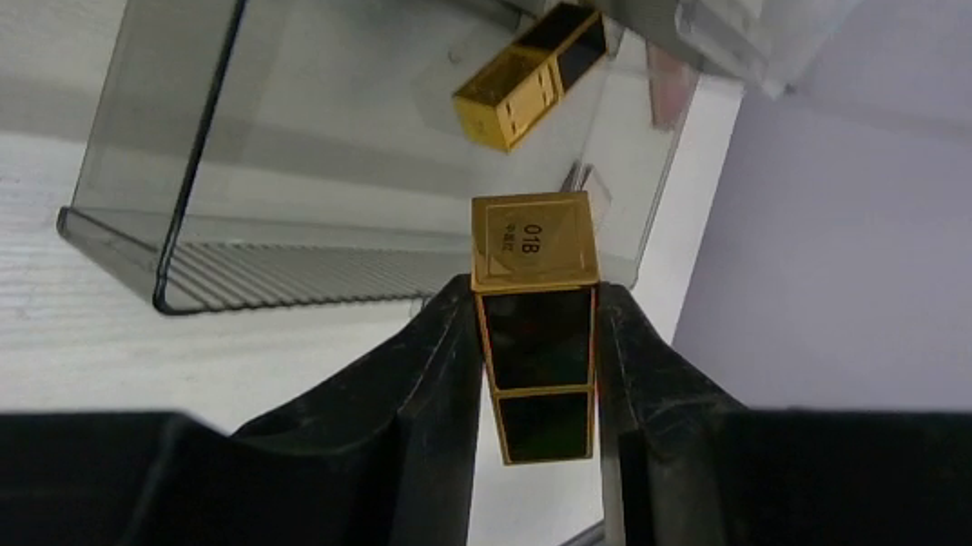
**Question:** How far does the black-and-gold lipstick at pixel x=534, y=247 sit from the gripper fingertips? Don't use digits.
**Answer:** two centimetres

